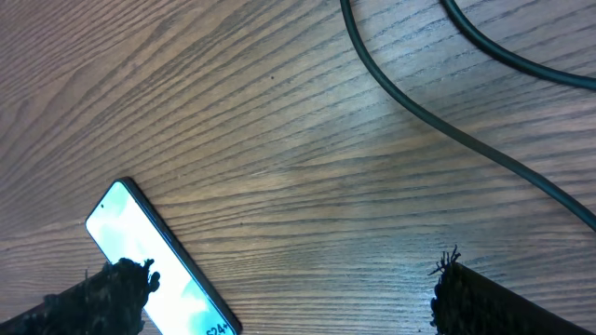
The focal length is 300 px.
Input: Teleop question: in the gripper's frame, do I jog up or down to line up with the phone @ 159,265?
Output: Down.
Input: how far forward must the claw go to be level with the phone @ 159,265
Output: 4.5 in.
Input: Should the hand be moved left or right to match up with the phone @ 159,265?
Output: Left.
